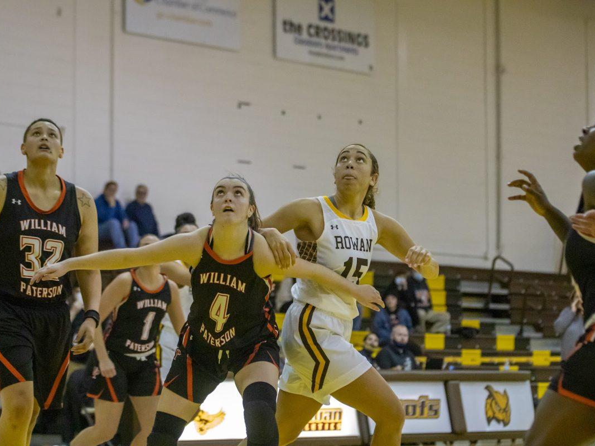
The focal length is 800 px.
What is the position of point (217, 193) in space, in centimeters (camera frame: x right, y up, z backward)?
(-46, 17, -457)

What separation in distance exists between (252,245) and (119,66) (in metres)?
10.7

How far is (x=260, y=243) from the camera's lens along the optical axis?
14.7ft

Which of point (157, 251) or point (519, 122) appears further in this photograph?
point (519, 122)

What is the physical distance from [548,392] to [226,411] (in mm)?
4606

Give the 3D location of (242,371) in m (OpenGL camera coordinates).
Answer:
(-0.30, -0.81, -4.37)

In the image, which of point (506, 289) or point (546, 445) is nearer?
point (546, 445)

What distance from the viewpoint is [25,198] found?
4824 millimetres

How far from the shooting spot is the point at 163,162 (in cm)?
1473

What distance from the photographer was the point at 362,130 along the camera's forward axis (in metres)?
16.9

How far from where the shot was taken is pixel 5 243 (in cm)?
474

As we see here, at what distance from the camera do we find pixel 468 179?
60.0ft

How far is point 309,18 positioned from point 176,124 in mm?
3714

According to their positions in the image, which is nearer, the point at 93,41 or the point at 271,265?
the point at 271,265

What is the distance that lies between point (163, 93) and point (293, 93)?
2788 mm

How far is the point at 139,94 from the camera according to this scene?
14.5 meters

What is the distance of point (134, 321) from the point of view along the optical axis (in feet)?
21.2

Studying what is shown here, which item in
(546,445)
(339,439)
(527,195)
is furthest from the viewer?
(339,439)

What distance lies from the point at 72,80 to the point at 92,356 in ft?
26.6

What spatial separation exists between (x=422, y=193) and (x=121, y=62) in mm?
7116

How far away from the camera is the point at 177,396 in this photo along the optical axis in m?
4.33

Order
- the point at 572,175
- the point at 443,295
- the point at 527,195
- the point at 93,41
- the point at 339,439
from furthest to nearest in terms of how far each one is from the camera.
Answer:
1. the point at 572,175
2. the point at 443,295
3. the point at 93,41
4. the point at 339,439
5. the point at 527,195

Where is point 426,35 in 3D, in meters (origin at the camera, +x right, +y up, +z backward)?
(2.92, 4.23, -18.01)
